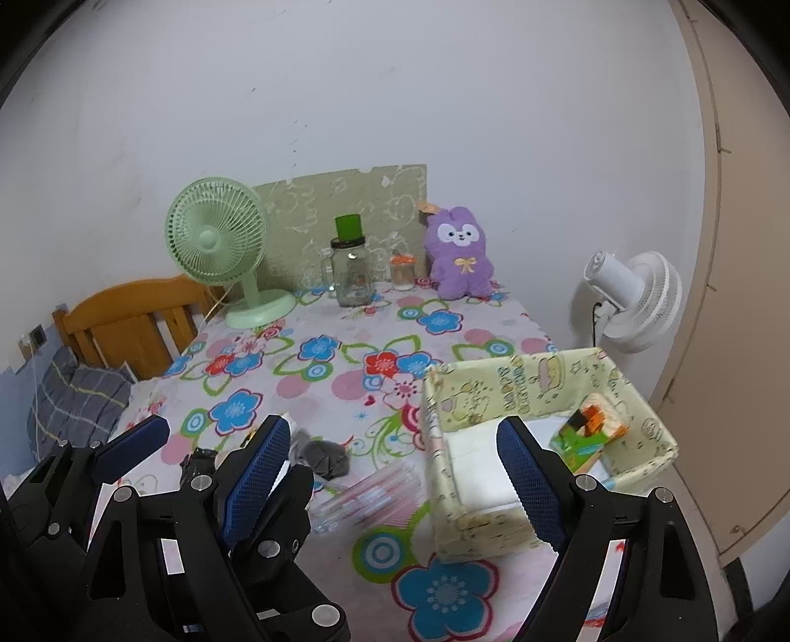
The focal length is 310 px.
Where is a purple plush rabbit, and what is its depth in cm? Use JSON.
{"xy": [462, 255], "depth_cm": 60.7}
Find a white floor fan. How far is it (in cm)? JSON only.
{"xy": [632, 299], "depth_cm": 58.5}
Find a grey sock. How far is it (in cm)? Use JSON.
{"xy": [325, 455], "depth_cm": 26.5}
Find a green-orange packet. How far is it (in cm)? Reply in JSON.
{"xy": [585, 437], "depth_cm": 22.8}
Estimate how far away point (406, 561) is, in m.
0.206
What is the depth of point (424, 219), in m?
0.687
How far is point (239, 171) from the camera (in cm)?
59.1
